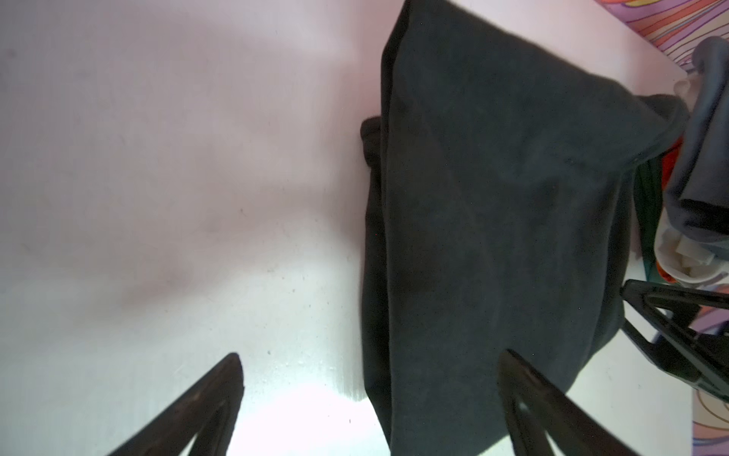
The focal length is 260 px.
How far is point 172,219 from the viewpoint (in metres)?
0.120

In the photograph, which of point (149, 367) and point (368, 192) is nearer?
point (149, 367)

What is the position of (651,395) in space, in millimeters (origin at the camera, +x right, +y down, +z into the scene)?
(401, 223, 356)

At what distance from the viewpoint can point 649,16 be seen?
36.9cm

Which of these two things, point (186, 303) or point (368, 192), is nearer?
point (186, 303)

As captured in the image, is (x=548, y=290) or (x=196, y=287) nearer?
(x=196, y=287)

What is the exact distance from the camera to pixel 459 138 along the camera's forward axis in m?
0.151

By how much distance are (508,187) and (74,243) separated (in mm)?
224

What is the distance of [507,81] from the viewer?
141 millimetres

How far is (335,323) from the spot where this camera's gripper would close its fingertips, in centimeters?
6.4

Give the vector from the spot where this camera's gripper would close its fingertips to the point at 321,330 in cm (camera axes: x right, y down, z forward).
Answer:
(-2.5, 0.8, 5.7)

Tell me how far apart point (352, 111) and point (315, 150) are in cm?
3.4

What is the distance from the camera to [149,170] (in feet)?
0.383

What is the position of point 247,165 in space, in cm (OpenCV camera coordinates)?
(-6.2, -2.9, 13.5)

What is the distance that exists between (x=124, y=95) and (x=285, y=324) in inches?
4.97

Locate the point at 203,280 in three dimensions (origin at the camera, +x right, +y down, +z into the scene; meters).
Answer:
(-0.080, 0.026, 0.126)

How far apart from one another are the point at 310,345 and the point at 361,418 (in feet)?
0.193

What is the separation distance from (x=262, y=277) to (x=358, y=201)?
0.229ft

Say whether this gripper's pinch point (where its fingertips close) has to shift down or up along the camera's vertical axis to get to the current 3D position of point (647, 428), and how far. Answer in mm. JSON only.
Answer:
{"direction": "down", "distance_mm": 212}

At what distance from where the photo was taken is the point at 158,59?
119 mm

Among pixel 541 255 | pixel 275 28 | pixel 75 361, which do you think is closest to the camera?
pixel 75 361

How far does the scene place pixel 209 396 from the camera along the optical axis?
0.074 m

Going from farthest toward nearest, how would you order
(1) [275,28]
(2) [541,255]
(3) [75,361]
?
(2) [541,255], (1) [275,28], (3) [75,361]

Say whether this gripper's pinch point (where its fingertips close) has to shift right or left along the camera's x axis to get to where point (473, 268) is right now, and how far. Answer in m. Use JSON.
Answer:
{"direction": "right", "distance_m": 0.066}

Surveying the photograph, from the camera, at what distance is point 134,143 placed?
11.4 centimetres

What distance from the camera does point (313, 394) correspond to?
0.489ft

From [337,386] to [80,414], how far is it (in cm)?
11.4
